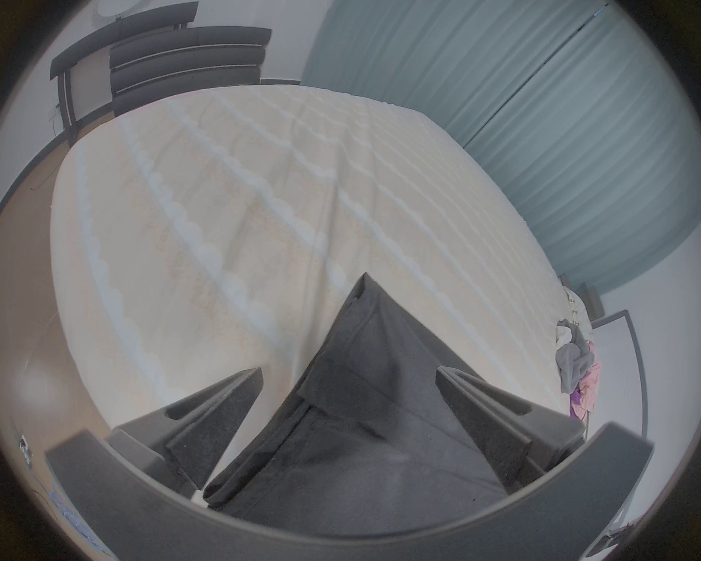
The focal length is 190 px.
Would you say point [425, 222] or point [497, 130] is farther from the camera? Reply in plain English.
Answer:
Of the two, point [425, 222] and point [497, 130], the farther is point [497, 130].
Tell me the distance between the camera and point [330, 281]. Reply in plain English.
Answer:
The camera depth at point [330, 281] is 6.0 inches.
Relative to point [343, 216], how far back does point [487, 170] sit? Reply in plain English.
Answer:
The depth of point [487, 170] minus the depth of point [343, 216] comes out to 32.8 inches.
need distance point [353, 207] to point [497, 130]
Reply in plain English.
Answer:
As the crow flies, point [353, 207] to point [497, 130] is 57.3 inches.
